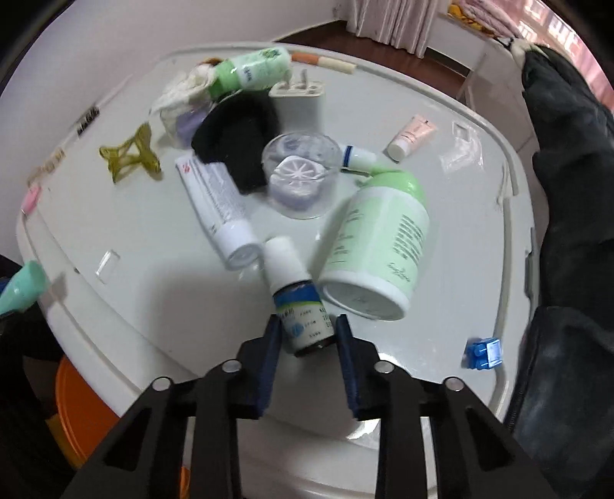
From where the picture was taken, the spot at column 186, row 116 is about 13.9 cm away.
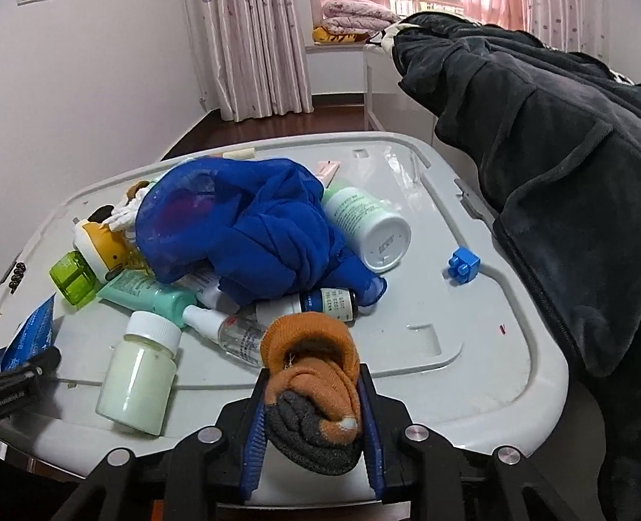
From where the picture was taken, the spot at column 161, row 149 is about 125.0 cm away.
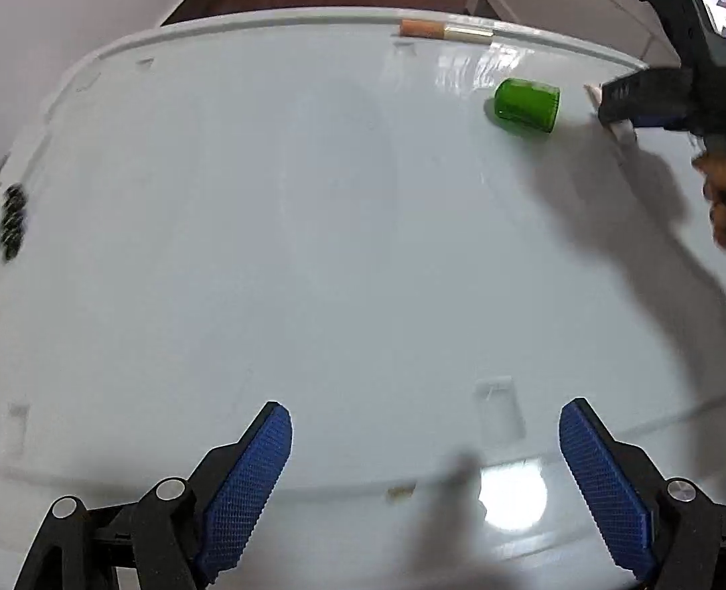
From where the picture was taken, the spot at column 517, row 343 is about 17.2 cm away.
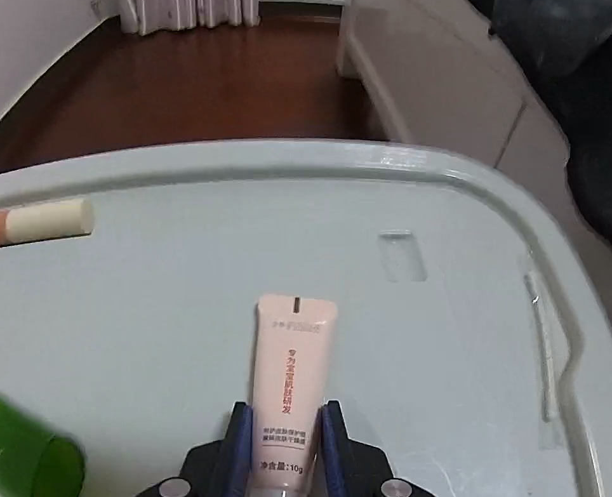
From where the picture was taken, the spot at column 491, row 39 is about 32.5 cm away.
